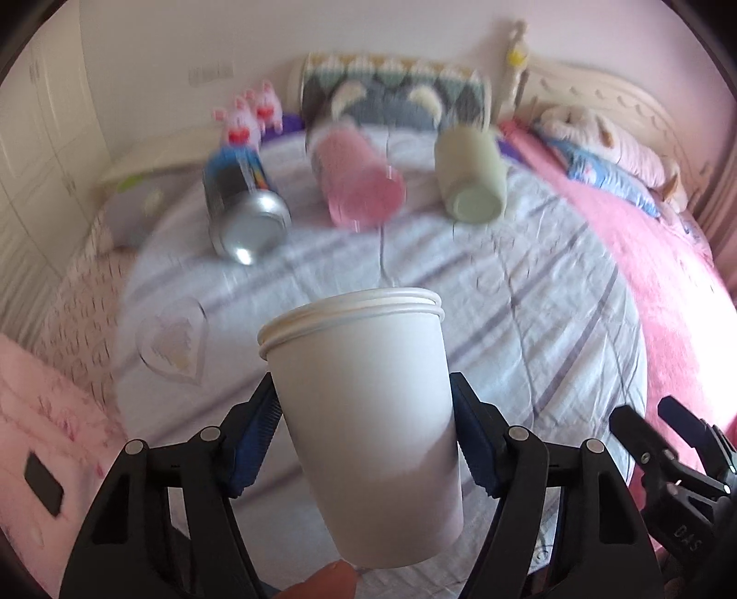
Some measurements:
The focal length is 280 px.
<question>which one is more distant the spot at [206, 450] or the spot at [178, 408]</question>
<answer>The more distant is the spot at [178, 408].</answer>
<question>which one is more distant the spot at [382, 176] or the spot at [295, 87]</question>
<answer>The more distant is the spot at [295, 87].</answer>
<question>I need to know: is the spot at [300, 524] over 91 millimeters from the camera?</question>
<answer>Yes</answer>
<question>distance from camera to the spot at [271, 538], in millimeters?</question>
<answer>Close to 110 millimeters.</answer>
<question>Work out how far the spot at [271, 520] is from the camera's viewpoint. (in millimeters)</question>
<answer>About 117 millimeters from the camera.</answer>
